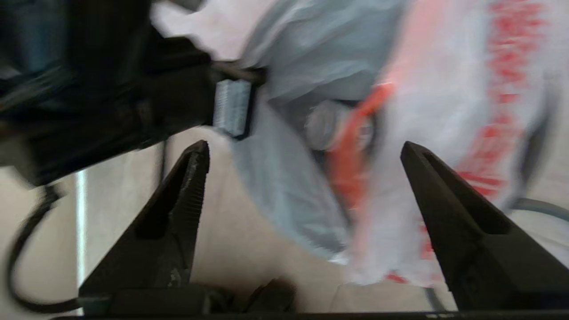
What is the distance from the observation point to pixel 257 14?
0.463 metres

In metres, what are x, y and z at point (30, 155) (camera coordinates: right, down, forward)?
(-0.137, -0.003, 0.153)

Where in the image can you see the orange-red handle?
(350, 151)

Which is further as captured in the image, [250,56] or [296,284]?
[296,284]

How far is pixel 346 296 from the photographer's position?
0.547 meters

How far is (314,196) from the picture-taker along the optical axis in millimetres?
272

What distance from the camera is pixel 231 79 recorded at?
0.215 m

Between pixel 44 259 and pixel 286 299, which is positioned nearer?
pixel 286 299

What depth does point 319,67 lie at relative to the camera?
0.269 meters

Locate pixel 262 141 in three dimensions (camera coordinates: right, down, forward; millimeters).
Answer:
(-22, -18, 272)

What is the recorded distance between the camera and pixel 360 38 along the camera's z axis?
25.1 centimetres

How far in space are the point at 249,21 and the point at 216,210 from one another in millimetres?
399

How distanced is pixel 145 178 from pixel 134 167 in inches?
1.67

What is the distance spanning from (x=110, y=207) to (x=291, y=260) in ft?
1.798

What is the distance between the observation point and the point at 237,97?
219mm

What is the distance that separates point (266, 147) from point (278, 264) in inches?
15.70

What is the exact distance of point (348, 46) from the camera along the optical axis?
256 millimetres

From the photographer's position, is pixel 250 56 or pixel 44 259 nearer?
pixel 250 56
